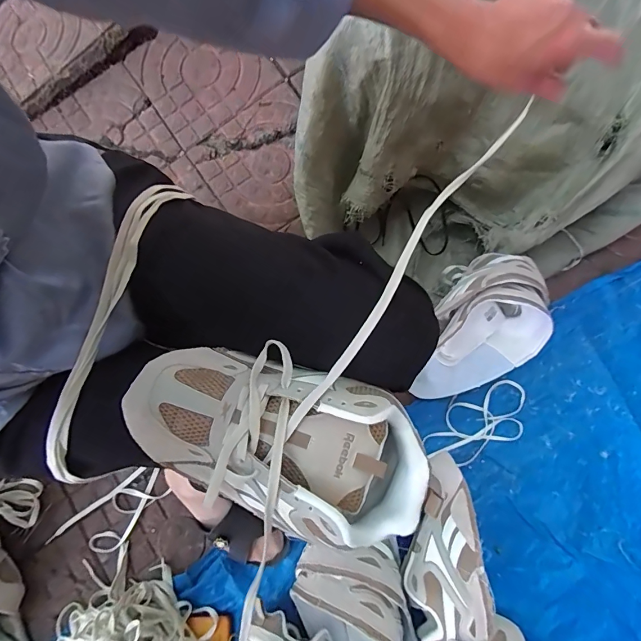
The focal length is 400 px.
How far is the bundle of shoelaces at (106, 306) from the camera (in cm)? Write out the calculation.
Edge pixels: (161, 185), (65, 484)
Actual span ≈ 28.7 cm
Span in pixels = sqrt((161 - 65)^2 + (484 - 185)^2) = 314 px
Depth = focal length * actual span / span in pixels = 400 * 28.7 / 314 = 36.6 cm
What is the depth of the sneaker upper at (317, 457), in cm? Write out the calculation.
Edge pixels: (121, 412), (428, 484)
Actual span ≈ 25.4 cm
Span in pixels = sqrt((428 - 121)^2 + (484 - 412)^2) = 315 px
Depth = focal length * actual span / span in pixels = 400 * 25.4 / 315 = 32.3 cm
